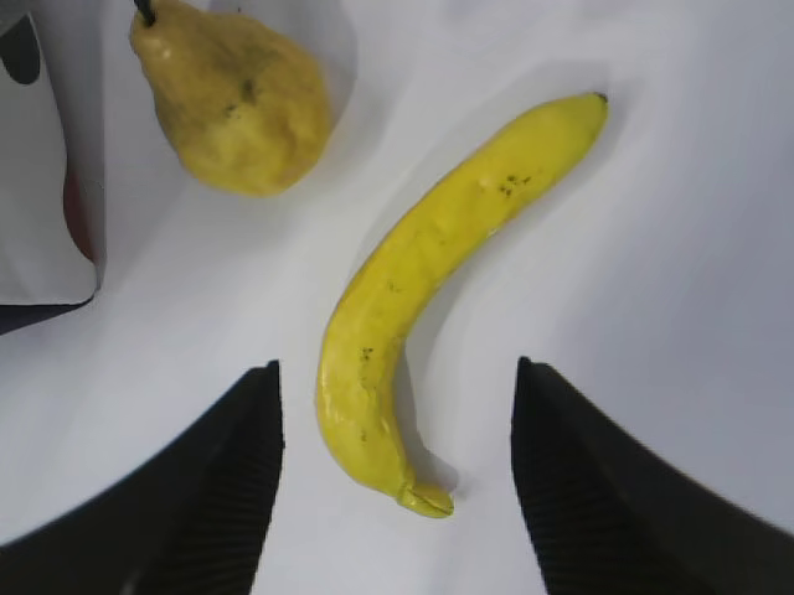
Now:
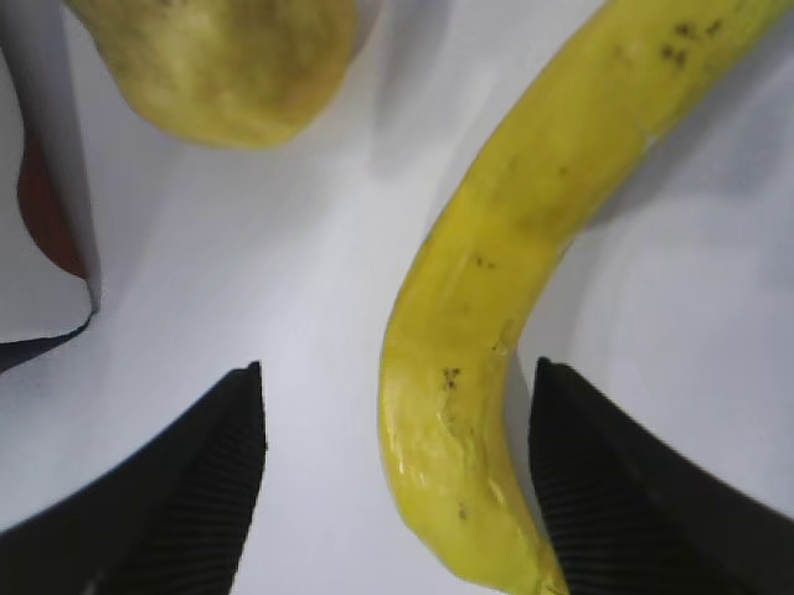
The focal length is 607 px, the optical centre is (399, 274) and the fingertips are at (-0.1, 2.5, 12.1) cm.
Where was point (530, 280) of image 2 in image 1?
[418, 300]
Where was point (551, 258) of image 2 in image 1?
[431, 289]
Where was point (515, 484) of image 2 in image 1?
[392, 424]
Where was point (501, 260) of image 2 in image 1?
[404, 288]
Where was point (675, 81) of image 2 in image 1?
[505, 204]
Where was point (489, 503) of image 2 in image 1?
[380, 432]
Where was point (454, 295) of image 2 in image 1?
[374, 305]
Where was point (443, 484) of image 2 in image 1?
[353, 419]
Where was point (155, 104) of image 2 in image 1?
[201, 166]
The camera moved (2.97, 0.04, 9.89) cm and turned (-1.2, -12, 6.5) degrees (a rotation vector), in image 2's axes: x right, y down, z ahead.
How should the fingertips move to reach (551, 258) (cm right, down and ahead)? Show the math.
Match in image 1: (431, 289)
Lens distortion: small, but the parallax is too slight for a reliable depth
Depth by eye ~ 14.3 cm
Right of the camera = (x - centre x) * depth / focal length = (551 - 399) * 14.3 / 607 = 3.6 cm
Down from the camera = (y - centre y) * depth / focal length = (258 - 274) * 14.3 / 607 = -0.4 cm
Offset = (right, down, depth) - fingertips = (3.6, -0.4, 14.3) - (-0.1, 2.5, 12.1) = (3.7, -2.9, 2.2) cm
Between the fingers? no
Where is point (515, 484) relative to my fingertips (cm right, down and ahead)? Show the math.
Match in image 1: (392, 424)
Lens distortion: small
With the camera's turn undone = (392, 424) rotated by (1.2, 12, -6.5) degrees = (537, 406)
Parallax in y = 406 - 484 = -78 px
Pixels from centre = 406 - 274 = 132 px
Depth = (focal length * move down - pixels from centre * move ahead) / parallax = (607 * 0.04 - 132 * 9.89) / (-78) = (24.28 - 1305.48) / (-78) = -1281.2 / (-78) = 16.4 cm
Right of the camera = (x - centre x) * depth / focal length = (515 - 399) * 16.4 / 607 = 3.1 cm
Down from the camera = (y - centre y) * depth / focal length = (484 - 274) * 16.4 / 607 = 5.7 cm
Offset = (right, down, depth) - fingertips = (3.1, 5.7, 16.4) - (-0.1, 2.5, 12.1) = (3.2, 3.2, 4.3) cm
Between the fingers? no
